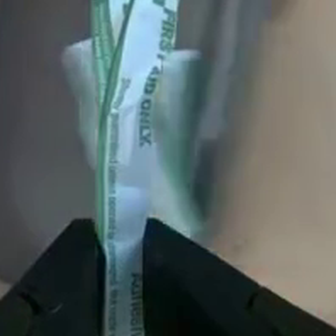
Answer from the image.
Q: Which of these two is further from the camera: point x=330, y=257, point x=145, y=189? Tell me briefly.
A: It's point x=330, y=257.
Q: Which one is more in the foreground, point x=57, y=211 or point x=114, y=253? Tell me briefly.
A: Point x=114, y=253 is closer.
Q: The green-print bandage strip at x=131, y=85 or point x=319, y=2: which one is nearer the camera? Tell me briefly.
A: The green-print bandage strip at x=131, y=85 is in front.
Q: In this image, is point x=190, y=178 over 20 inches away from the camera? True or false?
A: False
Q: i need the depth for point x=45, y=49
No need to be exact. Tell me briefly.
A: About 9 inches from the camera.
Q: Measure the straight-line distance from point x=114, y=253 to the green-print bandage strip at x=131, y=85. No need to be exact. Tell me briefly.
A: About 1 inch apart.
